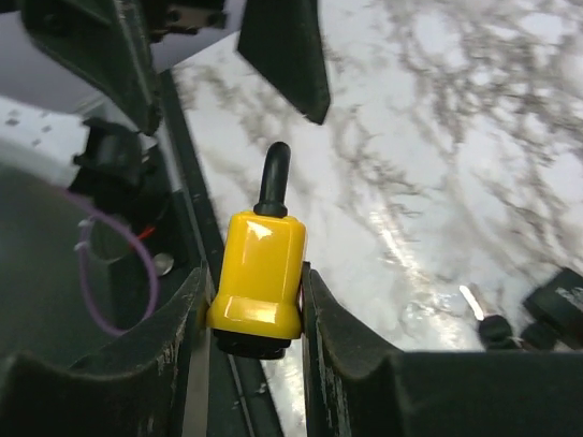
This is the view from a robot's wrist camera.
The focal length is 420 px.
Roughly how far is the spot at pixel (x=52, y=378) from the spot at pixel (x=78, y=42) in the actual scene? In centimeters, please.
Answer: It comes to 15.4 cm.
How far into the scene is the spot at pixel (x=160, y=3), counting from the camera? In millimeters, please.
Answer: It's 186 mm away.
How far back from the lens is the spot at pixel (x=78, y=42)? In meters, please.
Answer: Its depth is about 0.158 m.
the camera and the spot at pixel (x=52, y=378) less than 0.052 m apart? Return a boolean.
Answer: true
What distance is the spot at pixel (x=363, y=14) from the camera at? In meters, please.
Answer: About 0.604 m from the camera.
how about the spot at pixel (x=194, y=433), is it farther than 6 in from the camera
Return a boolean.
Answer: false
